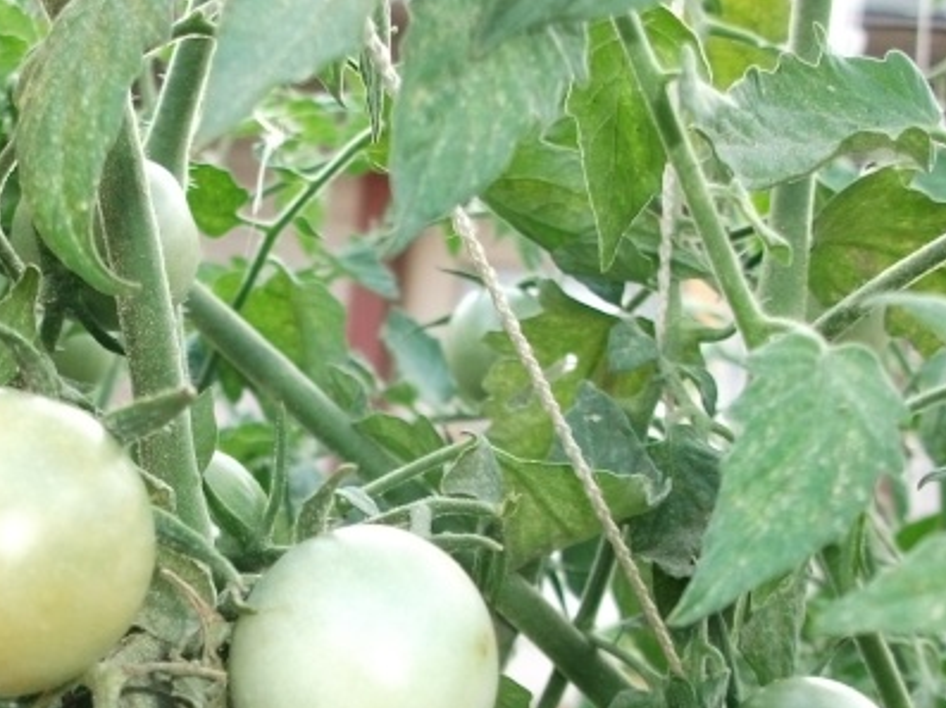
* **depth reading for the green leaf at 794,466:** 24.0 cm.
* **depth at the spot at 430,609:** 27.9 cm.
* **d(the spot at 27,499, the green leaf at 794,466):** 7.7 cm.
* **depth reading for the spot at 444,8:** 24.7 cm.
* **the spot at 27,499 distance from lens:** 25.4 cm.
* **distance camera to the spot at 468,129:** 24.8 cm.
